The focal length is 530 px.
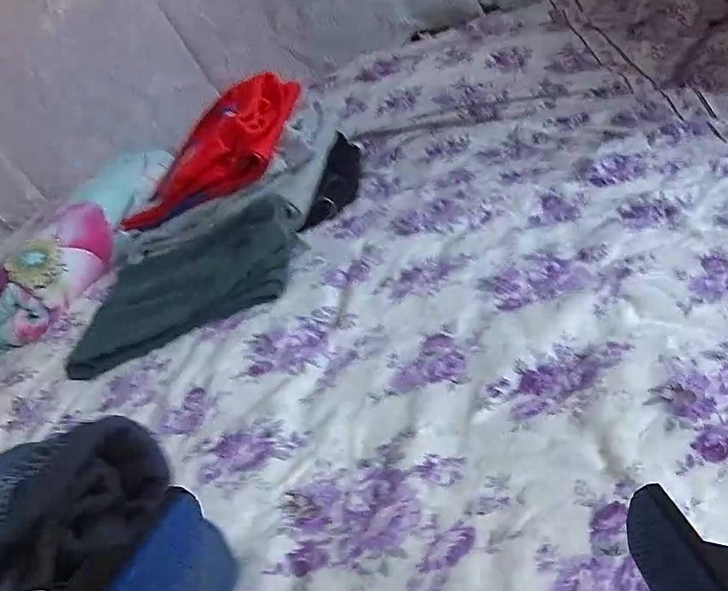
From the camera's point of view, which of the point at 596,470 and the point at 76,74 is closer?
the point at 596,470

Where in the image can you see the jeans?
[68,532]

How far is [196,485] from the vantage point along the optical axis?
0.824 ft

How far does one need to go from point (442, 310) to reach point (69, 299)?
53.6cm

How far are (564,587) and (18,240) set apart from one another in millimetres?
868

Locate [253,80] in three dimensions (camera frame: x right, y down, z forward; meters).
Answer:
(-0.129, -0.245, 0.565)

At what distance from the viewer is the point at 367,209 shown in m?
0.524

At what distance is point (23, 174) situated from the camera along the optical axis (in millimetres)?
948

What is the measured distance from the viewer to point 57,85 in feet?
2.791

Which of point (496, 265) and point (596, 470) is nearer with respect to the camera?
point (596, 470)

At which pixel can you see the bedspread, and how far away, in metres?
[587, 314], 0.253 metres

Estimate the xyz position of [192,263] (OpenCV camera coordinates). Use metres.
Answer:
(-0.163, -0.032, 0.491)

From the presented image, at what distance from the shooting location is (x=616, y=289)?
0.260 metres

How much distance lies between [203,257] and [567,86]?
0.480 meters

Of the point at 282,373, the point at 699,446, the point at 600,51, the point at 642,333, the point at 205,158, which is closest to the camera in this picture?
the point at 699,446

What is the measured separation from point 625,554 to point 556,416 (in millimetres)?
73

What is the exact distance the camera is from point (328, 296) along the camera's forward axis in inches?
15.09

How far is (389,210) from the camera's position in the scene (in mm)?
496

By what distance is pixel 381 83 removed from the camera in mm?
717
